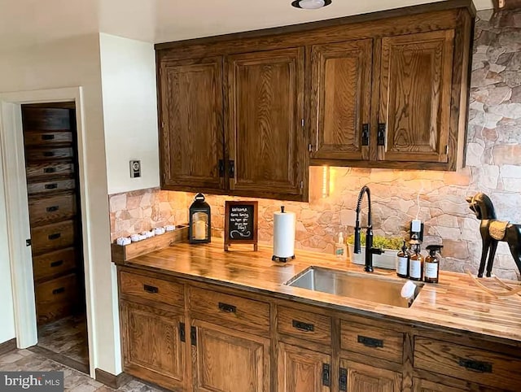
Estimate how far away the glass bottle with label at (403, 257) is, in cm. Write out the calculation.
Edges: (403, 240), (401, 277)
Real size ≈ 20.8 cm
Apparent size = √((403 − 401)² + (277 − 240)²) = 37 px
Focal length ≈ 450 px
Distance = focal length × real size / apparent size = 450 × 20.8 / 37 = 253.0 cm
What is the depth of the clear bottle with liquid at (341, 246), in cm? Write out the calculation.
Edges: (339, 232), (342, 257)
Real size ≈ 16.3 cm
Apparent size = √((342 − 339)² + (257 − 232)²) = 25 px
Distance = focal length × real size / apparent size = 450 × 16.3 / 25 = 293.4 cm
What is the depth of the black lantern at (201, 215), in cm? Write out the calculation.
Edges: (199, 192), (199, 243)
Real size ≈ 36.4 cm
Apparent size = 243 − 192 = 51 px
Distance = focal length × real size / apparent size = 450 × 36.4 / 51 = 321.2 cm
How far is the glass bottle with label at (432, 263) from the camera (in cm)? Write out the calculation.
Edges: (434, 244), (429, 282)
Real size ≈ 20.7 cm
Apparent size = √((434 − 429)² + (282 − 244)²) = 38 px
Distance = focal length × real size / apparent size = 450 × 20.7 / 38 = 245.1 cm
